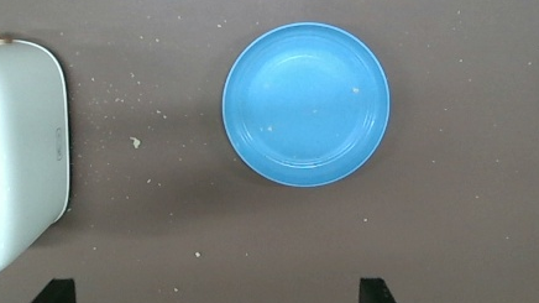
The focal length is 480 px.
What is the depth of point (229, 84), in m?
0.56
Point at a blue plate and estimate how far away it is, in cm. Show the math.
Pixel: (304, 106)
Edges: (223, 104), (388, 104)
Span in pixels = 388 - 223 = 165 px
Physical span: about 19.7 cm
Depth = focal length * physical span / span in pixels = 480 * 19.7 / 165 = 57.3 cm
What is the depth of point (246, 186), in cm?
61.0
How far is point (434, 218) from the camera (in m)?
0.62
